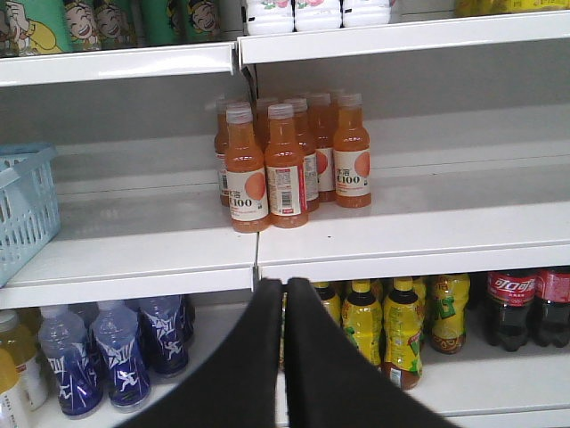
The nearer to the camera, of the spot at pixel (195, 60) and the spot at pixel (291, 412), is the spot at pixel (291, 412).
Going straight from the spot at pixel (291, 412) to the spot at pixel (518, 100) covers 95.1cm.
Going straight from the spot at pixel (195, 60) to the spot at pixel (523, 396) covers 73.3cm.
The spot at pixel (348, 101) lies at a distance from the spot at pixel (322, 211) of about 19.4cm.
By my estimate, the spot at pixel (222, 154) is 79.6cm from the camera.
The camera depth at the spot at pixel (518, 100) is 88.7cm.
The distance from the camera to the spot at pixel (523, 396) is 73.5cm.
Looking through the camera, the spot at pixel (322, 211) is about 77.8cm away.
